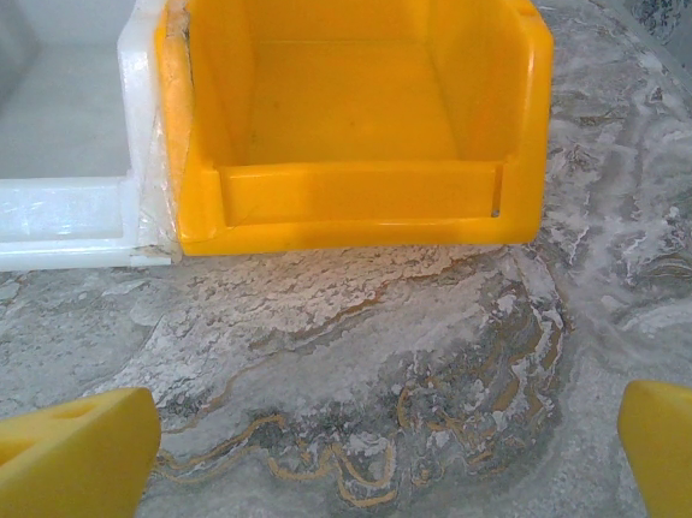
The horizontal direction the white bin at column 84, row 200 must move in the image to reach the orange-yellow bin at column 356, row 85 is right.
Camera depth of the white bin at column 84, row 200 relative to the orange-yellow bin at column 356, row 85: closer.
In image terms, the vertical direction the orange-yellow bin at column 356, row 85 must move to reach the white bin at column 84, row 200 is down.
